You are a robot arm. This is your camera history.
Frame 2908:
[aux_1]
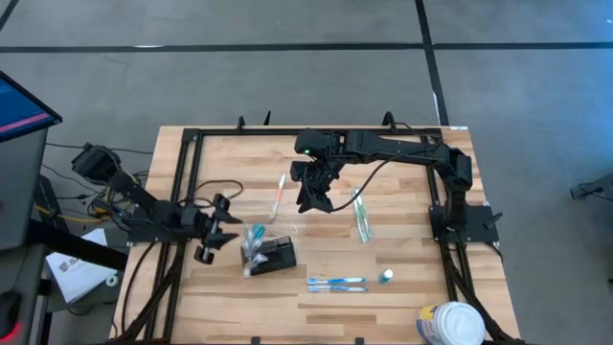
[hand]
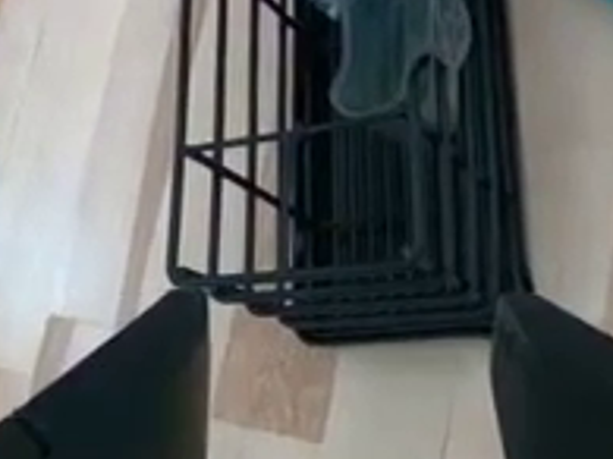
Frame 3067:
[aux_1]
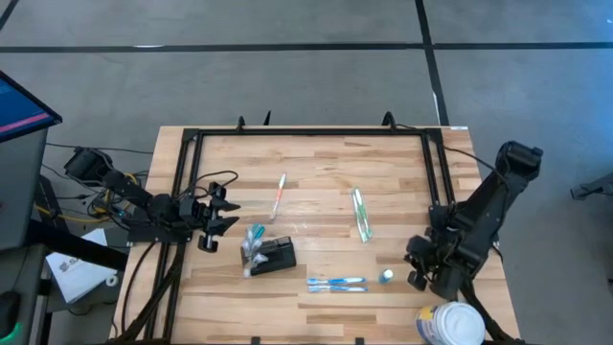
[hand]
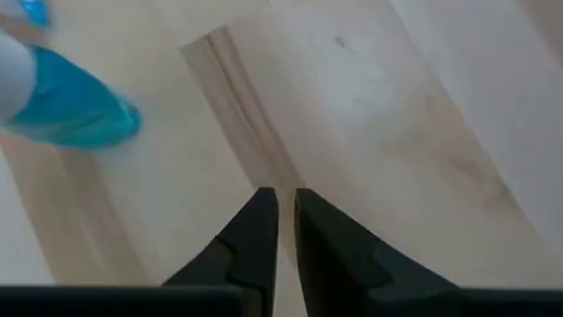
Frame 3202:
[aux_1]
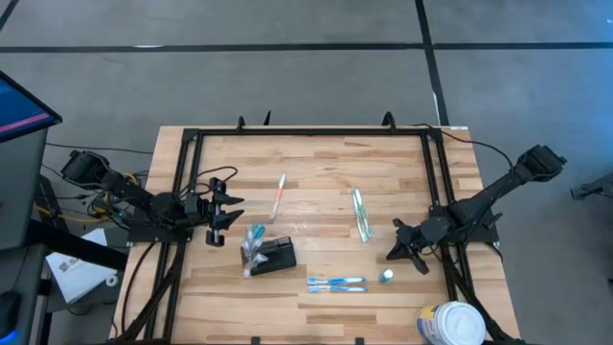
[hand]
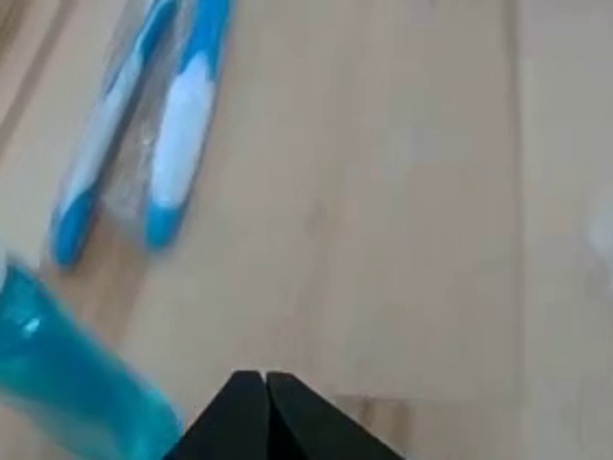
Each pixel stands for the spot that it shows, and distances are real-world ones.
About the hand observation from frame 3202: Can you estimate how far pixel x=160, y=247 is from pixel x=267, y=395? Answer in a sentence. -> In the real scene, pixel x=267, y=395 and pixel x=160, y=247 are separated by 109 mm, point to point.
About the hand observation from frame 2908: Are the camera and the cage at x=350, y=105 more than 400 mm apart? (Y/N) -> N.
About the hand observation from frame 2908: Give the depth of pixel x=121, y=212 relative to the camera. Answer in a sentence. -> The range from the camera to pixel x=121, y=212 is 419 mm.
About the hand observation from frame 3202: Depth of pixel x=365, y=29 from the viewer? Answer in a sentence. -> Pixel x=365, y=29 has a depth from the camera of 229 mm.
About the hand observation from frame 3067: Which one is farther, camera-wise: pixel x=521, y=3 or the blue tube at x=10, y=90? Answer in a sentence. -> Comparing pixel x=521, y=3 with the blue tube at x=10, y=90, the object at greater depth is pixel x=521, y=3.
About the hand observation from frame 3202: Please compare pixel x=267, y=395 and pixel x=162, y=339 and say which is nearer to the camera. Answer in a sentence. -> Checking pixel x=267, y=395 against pixel x=162, y=339, the one with less depth is pixel x=267, y=395.
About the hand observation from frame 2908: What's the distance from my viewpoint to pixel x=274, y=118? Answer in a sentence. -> From the lens, pixel x=274, y=118 is about 399 mm away.
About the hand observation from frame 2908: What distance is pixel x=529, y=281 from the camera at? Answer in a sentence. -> The distance from the camera to pixel x=529, y=281 comes out to 333 mm.
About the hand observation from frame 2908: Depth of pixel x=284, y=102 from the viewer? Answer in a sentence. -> Pixel x=284, y=102 appears at a camera distance of 377 mm.
